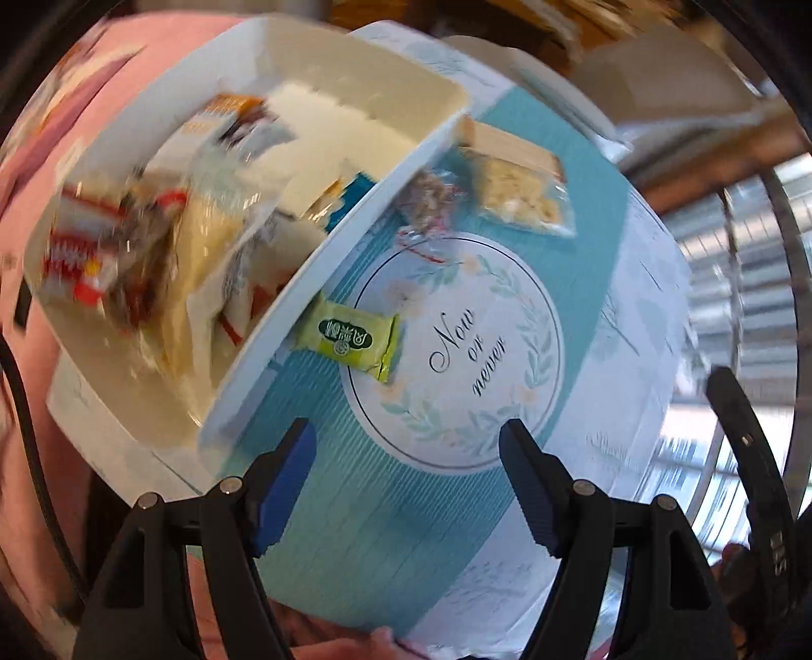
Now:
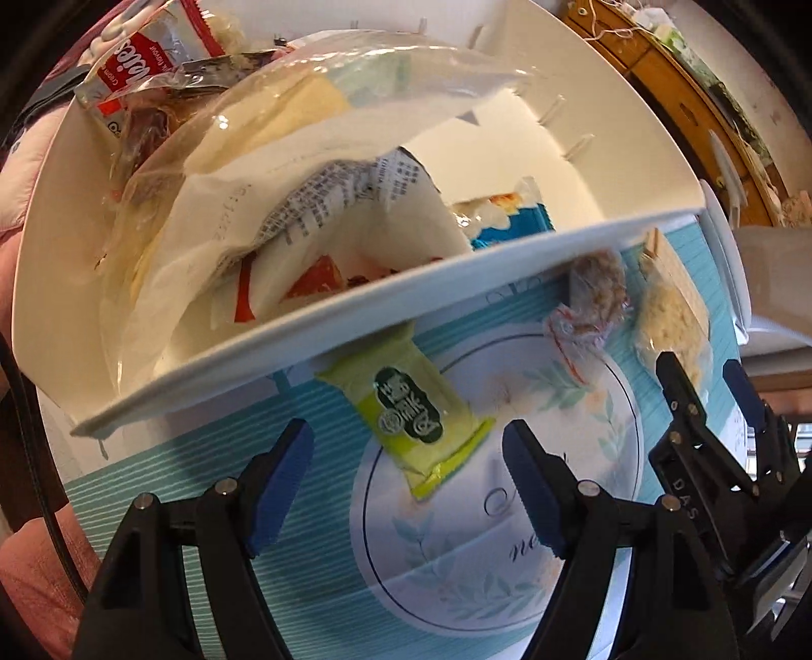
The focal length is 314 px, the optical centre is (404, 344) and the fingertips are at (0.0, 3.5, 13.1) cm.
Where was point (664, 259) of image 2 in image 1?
[481, 141]
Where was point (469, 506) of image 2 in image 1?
[422, 372]
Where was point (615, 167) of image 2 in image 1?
[403, 108]
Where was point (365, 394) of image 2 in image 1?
[319, 341]
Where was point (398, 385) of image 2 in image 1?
[332, 326]
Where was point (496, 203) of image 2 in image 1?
[330, 194]
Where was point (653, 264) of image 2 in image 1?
[473, 150]
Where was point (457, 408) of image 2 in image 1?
[373, 320]
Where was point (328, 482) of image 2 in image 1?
[333, 404]
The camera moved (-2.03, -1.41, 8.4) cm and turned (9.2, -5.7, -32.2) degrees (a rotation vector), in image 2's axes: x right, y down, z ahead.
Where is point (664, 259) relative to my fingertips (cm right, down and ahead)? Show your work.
In image 1: (481, 141)
Lens distortion: too large to triangulate
Depth ≈ 17.3 cm
Right of the camera ≈ 20.0 cm
Down from the camera ≈ -6.5 cm
Offset = (right, down, depth) - fingertips = (20.0, -6.5, 17.3) - (0.0, 3.5, 13.1) = (20.0, -10.0, 4.2) cm
Between the fingers? no
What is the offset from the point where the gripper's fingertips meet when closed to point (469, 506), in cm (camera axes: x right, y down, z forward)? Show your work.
In image 1: (422, 372)
Lens distortion: too large to triangulate
Depth ≈ 13.6 cm
Right of the camera ≈ 3.2 cm
Down from the camera ≈ 7.9 cm
Offset = (right, down, depth) - fingertips = (3.2, 7.9, 13.6) - (0.0, 3.5, 13.1) = (3.2, 4.4, 0.5) cm
Between the fingers? no
